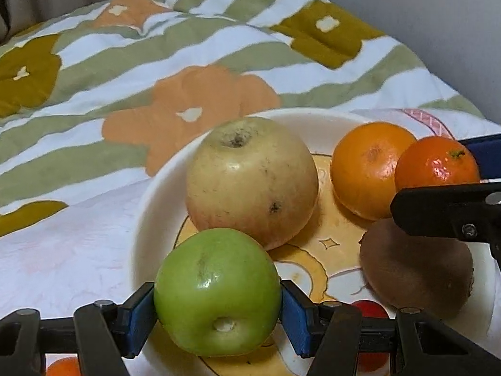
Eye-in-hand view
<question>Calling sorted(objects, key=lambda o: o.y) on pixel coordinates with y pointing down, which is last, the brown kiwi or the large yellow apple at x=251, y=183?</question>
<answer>The brown kiwi.</answer>
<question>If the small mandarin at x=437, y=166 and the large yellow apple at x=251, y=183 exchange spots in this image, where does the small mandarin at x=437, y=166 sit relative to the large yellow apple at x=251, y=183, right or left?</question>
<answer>Left.</answer>
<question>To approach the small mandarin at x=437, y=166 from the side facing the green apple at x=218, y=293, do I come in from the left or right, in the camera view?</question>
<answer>Left.</answer>
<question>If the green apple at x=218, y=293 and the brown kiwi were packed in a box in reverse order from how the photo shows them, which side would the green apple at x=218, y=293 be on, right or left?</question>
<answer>Right.</answer>
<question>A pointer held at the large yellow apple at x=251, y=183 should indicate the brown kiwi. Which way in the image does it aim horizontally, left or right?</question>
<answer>Right.</answer>
